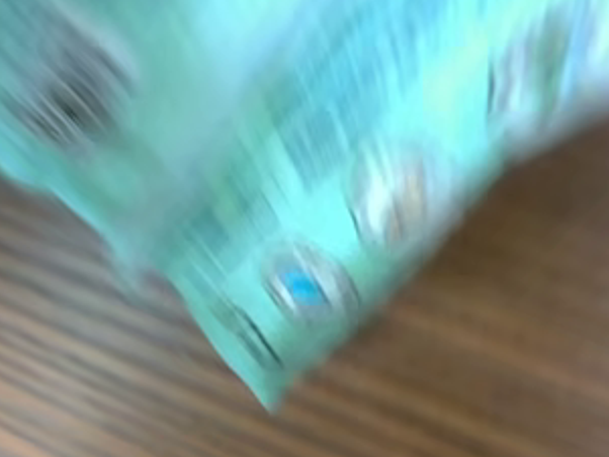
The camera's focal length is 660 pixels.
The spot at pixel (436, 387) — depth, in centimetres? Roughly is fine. 12 cm
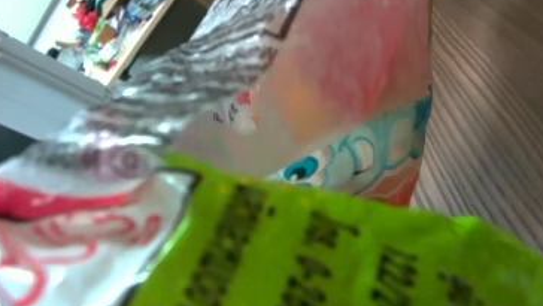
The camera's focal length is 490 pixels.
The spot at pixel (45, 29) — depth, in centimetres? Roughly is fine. 226 cm
